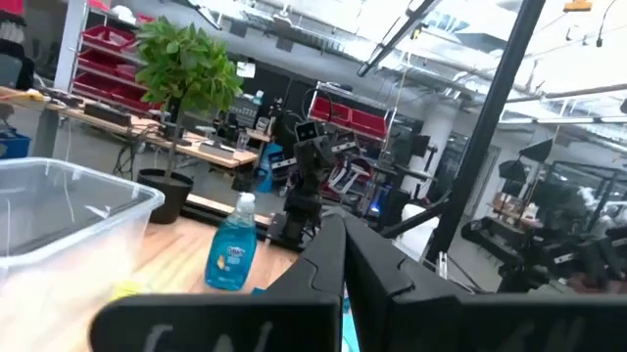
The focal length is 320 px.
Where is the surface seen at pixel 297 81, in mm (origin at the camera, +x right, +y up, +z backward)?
(-292, 1523, -4957)

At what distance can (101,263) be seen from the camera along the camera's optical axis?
1.169ft

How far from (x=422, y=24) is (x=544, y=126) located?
266.0 centimetres

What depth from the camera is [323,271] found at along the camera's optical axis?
68 mm

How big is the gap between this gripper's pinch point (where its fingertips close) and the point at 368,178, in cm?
439.1

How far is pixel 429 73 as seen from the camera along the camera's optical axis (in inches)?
195.20

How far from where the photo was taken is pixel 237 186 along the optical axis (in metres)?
2.135

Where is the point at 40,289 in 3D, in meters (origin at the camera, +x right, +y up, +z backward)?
(-0.231, -0.093, -0.263)

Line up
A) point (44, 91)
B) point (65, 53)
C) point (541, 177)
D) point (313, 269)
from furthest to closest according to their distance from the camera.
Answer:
point (541, 177) → point (65, 53) → point (44, 91) → point (313, 269)

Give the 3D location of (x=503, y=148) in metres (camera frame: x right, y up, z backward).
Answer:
(3.125, 0.515, -5.263)

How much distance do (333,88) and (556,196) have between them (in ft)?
12.214

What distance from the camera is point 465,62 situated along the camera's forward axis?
4556 mm

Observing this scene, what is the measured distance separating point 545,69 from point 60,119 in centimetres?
554.4

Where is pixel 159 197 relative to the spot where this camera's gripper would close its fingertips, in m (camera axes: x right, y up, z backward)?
(-0.226, -0.006, -0.325)

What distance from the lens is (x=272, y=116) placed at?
4.976 meters

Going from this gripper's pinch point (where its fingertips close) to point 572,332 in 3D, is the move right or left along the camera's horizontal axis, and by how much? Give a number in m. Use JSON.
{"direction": "right", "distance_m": 0.019}

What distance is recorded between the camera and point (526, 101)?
4848mm

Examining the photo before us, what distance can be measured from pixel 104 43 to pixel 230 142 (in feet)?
10.163

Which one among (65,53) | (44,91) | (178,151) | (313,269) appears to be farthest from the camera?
(65,53)

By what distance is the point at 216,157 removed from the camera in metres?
1.978

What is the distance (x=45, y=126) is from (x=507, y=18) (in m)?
4.798

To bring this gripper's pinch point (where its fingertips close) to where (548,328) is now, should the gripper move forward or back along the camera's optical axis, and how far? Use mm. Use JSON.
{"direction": "back", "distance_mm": 74}

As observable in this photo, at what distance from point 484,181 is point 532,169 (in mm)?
704

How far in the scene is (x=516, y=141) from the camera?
204.25 inches

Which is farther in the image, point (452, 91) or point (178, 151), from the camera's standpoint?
point (452, 91)

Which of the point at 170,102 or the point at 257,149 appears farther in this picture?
the point at 257,149

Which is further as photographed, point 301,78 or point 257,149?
point 301,78
